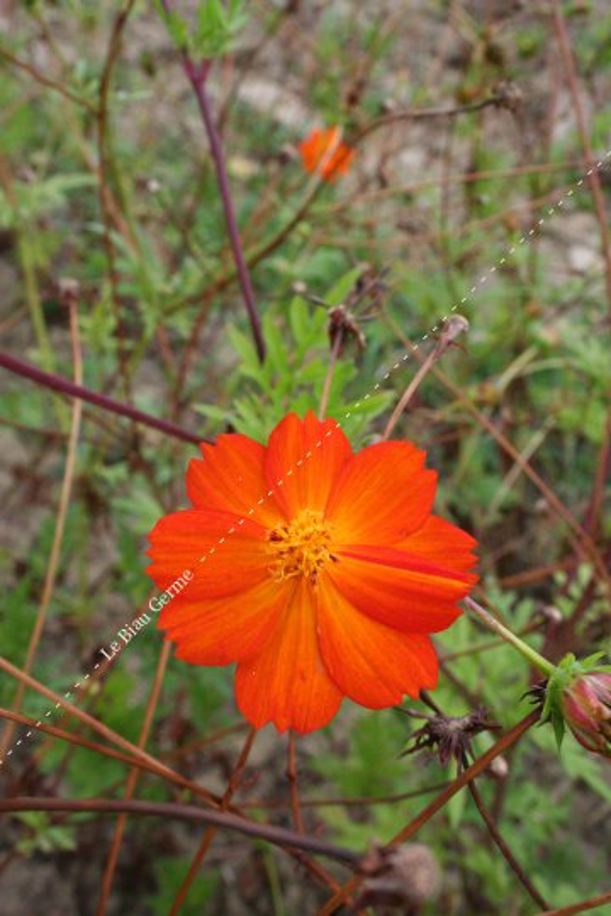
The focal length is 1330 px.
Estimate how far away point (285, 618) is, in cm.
24.7
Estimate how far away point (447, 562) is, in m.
0.24
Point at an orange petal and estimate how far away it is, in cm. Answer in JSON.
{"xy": [289, 674], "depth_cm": 23.8}
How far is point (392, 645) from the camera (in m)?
0.24
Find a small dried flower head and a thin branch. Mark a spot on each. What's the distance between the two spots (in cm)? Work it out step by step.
Small dried flower head: at (452, 735), depth ≈ 24.1 cm
Thin branch: at (213, 828), depth ≈ 25.6 cm
Difference in the image plane ≈ 4.9 cm
Depth difference = 25.6 - 24.1 = 1.5 cm
Straight-line distance = √(difference in the image plane² + depth difference²) = √(4.9² + 1.5²) = 5.1 cm
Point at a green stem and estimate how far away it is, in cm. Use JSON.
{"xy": [511, 638], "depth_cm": 23.1}
